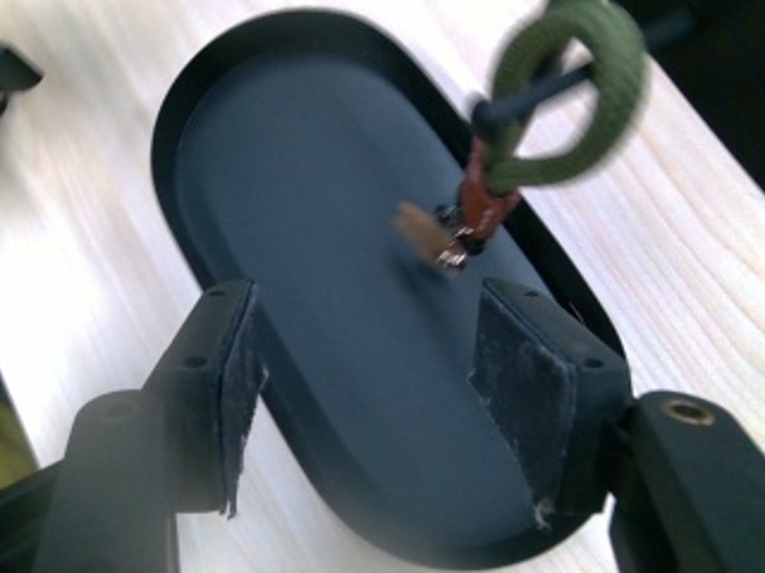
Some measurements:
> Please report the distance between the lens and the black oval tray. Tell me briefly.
That's 0.293 m.
